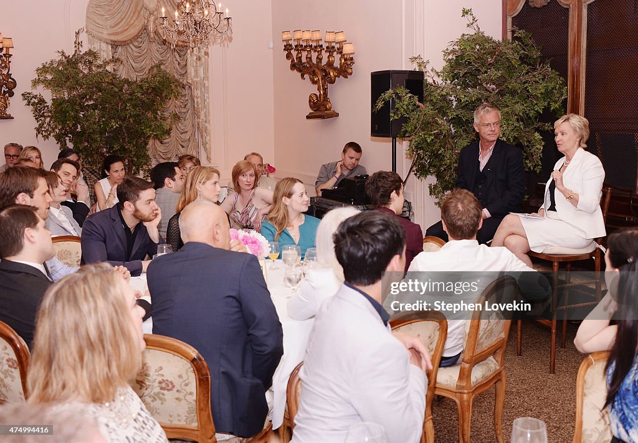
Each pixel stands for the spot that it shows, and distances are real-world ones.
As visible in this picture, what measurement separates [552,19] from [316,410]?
16.4 ft

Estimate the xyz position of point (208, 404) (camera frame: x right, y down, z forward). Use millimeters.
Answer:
(-399, 660, 2223)

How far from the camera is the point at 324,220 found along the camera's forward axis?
8.95 feet

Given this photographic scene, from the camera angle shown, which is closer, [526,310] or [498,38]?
[526,310]

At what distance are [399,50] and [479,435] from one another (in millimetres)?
4503

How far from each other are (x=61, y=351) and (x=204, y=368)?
71 cm

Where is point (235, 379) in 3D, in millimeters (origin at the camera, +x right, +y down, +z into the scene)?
(-326, 615, 2398)

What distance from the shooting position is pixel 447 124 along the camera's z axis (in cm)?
556

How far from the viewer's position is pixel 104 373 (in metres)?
1.50

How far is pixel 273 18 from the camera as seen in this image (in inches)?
388

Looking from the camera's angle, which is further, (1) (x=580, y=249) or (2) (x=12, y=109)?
(2) (x=12, y=109)

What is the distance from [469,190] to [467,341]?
274cm

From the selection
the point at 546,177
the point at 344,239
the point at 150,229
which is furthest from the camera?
the point at 546,177

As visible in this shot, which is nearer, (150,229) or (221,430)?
(221,430)

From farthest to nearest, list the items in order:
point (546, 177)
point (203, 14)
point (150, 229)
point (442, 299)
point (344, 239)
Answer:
point (203, 14) → point (546, 177) → point (150, 229) → point (442, 299) → point (344, 239)

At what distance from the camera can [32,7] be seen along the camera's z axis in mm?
8500

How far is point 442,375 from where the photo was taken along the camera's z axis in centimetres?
295

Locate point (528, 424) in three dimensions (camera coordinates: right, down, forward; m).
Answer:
(0.49, 0.47, 1.43)

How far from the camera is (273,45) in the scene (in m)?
9.90

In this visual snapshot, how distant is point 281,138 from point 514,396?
22.5 ft

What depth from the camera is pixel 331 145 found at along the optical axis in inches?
332

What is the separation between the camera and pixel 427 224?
21.5 feet

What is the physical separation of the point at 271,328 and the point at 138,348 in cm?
85
